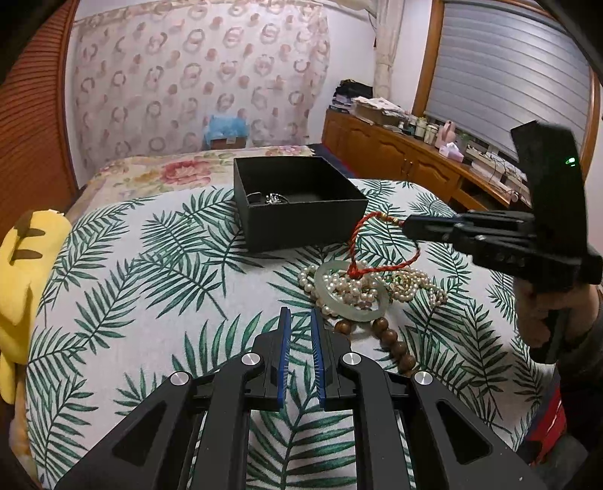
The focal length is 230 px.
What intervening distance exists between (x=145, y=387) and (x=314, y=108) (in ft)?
7.93

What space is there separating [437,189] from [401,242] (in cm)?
122.9

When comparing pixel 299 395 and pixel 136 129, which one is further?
pixel 136 129

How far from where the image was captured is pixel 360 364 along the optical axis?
0.07 meters

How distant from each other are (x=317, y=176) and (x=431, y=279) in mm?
212

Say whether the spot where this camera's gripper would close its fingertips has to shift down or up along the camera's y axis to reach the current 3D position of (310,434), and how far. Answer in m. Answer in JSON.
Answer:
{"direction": "down", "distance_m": 0.080}

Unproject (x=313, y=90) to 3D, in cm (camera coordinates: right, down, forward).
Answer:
(11.1, -157.3, 178.2)

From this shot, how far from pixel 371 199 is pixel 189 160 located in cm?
112.5

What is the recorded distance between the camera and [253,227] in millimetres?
208

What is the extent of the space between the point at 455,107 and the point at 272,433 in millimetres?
2125

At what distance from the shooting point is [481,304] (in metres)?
0.22

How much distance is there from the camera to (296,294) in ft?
0.67

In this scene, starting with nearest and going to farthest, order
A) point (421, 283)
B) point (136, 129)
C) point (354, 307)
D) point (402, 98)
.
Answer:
point (354, 307)
point (421, 283)
point (136, 129)
point (402, 98)

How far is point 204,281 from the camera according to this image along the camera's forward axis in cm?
19.8

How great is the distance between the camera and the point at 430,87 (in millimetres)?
1363

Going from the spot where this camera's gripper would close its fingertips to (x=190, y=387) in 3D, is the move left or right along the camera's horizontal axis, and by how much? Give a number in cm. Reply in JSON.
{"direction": "left", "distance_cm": 3.6}

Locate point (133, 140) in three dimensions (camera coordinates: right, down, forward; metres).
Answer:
(-1.430, -0.989, 1.408)

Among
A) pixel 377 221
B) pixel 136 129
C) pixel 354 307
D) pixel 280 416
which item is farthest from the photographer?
pixel 136 129

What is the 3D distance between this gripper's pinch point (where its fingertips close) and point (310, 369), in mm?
53

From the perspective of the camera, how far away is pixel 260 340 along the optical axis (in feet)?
0.31

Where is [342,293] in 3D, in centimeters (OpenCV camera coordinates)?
(3.4, 3.1, 19.2)

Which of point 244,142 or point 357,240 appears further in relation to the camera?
point 244,142

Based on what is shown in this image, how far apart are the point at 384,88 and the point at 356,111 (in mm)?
435

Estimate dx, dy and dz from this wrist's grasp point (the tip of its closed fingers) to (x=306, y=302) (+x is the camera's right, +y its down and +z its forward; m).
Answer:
(0.005, 0.005, 0.069)

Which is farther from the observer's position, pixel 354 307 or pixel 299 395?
pixel 354 307

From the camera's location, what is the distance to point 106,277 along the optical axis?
17.5 cm

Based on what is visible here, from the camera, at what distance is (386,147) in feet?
4.92
